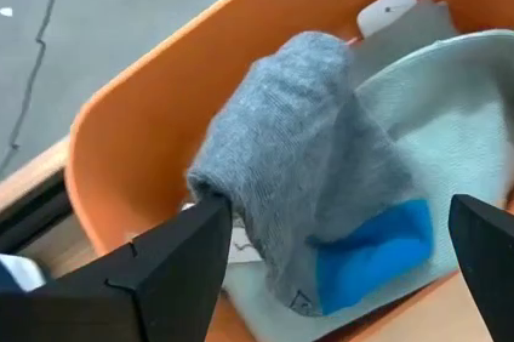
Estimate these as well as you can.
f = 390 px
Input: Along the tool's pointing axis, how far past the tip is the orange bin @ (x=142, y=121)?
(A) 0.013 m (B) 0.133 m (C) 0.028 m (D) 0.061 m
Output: (D) 0.061 m
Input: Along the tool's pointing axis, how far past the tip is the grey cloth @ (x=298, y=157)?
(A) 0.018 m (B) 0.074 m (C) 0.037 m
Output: (A) 0.018 m
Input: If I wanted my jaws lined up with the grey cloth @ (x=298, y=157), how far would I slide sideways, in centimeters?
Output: 1.2 cm left
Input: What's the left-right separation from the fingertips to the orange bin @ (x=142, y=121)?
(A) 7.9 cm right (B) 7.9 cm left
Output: (B) 7.9 cm left
